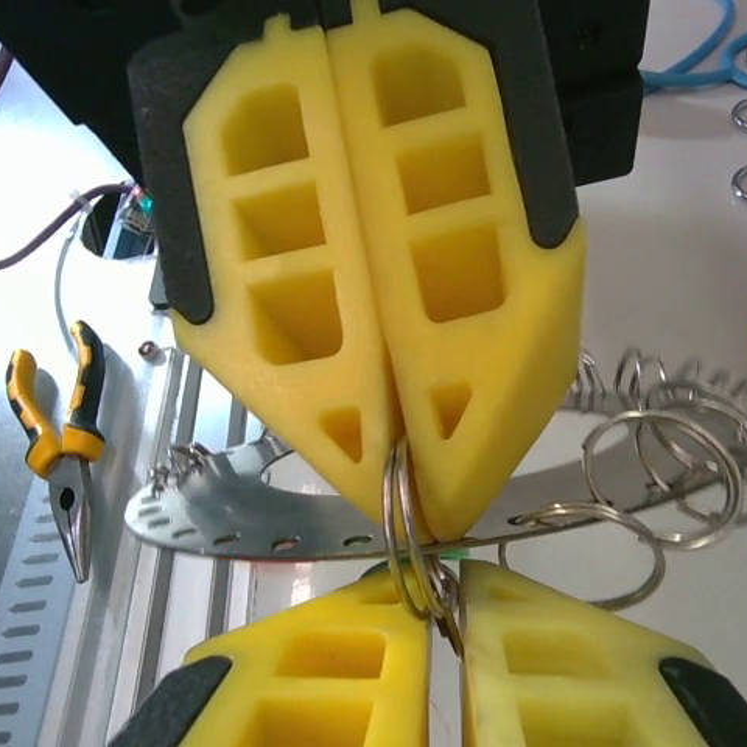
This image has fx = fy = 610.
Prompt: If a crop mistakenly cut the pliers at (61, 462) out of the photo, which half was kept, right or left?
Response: Right

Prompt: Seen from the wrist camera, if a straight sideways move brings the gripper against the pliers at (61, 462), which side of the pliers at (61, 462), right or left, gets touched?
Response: Right

